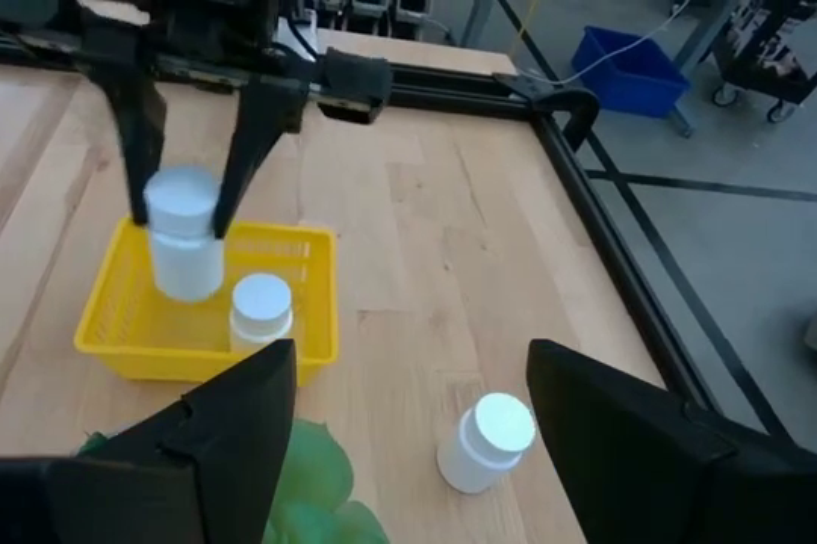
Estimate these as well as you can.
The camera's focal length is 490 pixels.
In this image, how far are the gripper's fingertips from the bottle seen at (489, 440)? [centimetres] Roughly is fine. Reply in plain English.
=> Distance from the claw tips to the bottle seen at (489, 440) is estimated at 19 cm.
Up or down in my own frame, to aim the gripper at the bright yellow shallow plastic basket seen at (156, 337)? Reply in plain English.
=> In the gripper's own frame, the vertical direction toward the bright yellow shallow plastic basket seen at (156, 337) is down.
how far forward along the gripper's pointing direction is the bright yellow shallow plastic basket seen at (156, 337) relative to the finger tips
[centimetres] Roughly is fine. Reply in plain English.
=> In the gripper's forward direction, the gap from the tips to the bright yellow shallow plastic basket measures 22 cm.
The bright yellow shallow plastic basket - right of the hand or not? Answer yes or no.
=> No.
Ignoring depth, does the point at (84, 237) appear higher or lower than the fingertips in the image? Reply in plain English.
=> The point at (84, 237) is higher in the image.
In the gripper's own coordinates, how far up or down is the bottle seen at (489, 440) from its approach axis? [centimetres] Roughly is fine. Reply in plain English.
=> The TCP, moving up or down in the tool frame to center on the bottle seen at (489, 440), needs to go 13 cm down.
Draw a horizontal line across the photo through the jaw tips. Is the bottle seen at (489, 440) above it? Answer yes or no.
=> No.
